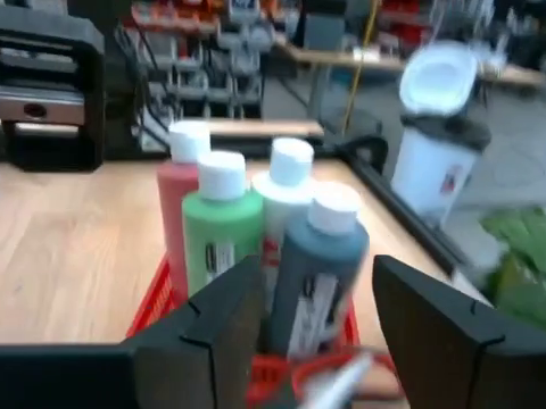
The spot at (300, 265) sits 20 centimetres from the camera.
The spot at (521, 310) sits 23 centimetres from the camera.
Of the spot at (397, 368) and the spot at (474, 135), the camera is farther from the spot at (474, 135).
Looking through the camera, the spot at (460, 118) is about 205 centimetres away.
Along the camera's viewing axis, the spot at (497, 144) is 344 centimetres out.
